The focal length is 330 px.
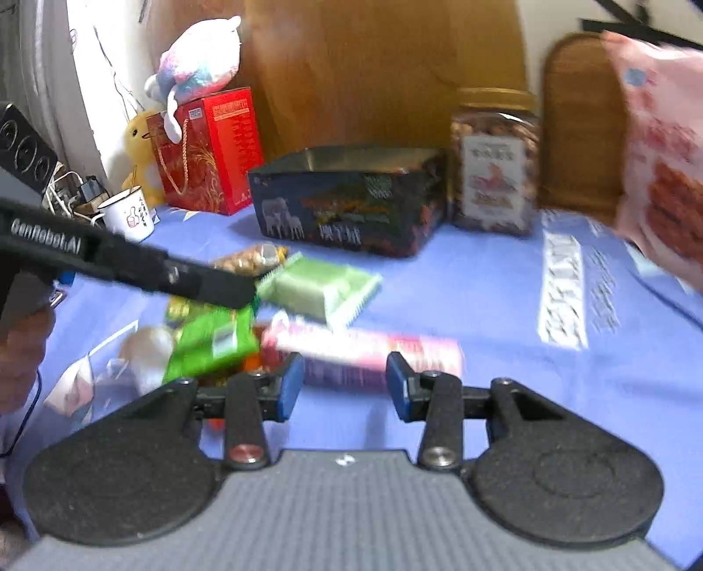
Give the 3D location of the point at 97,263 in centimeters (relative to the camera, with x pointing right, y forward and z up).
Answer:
(-9.2, 9.7, 0.8)

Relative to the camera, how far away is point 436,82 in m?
0.346

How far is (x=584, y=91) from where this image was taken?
24.0cm

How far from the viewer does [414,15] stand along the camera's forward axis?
11.72 inches

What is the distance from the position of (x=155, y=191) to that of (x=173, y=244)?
236 millimetres

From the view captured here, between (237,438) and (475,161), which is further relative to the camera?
(475,161)

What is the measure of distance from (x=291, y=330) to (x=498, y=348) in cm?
12.5

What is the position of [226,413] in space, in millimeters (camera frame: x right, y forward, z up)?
(-29, 71, -31)

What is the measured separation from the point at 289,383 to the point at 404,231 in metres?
0.214

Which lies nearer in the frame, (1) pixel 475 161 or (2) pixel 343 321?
(2) pixel 343 321

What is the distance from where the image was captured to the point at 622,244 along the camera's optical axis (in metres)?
0.240

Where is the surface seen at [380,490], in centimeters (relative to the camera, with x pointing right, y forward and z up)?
(0.6, 5.0, -3.7)

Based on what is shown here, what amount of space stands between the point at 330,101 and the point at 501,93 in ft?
0.881

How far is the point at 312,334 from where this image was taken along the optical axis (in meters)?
0.178

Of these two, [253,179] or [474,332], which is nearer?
[474,332]

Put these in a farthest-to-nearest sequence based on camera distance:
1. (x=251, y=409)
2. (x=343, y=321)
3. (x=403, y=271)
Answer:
1. (x=403, y=271)
2. (x=343, y=321)
3. (x=251, y=409)

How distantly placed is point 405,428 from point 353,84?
434mm

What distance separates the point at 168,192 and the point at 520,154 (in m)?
0.578

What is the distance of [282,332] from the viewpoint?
181 millimetres

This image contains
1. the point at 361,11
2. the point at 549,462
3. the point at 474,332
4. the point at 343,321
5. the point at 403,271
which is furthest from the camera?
the point at 361,11

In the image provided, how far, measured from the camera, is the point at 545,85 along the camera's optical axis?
274 millimetres

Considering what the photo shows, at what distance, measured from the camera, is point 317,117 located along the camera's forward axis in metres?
0.462

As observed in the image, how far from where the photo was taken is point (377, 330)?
0.217 m
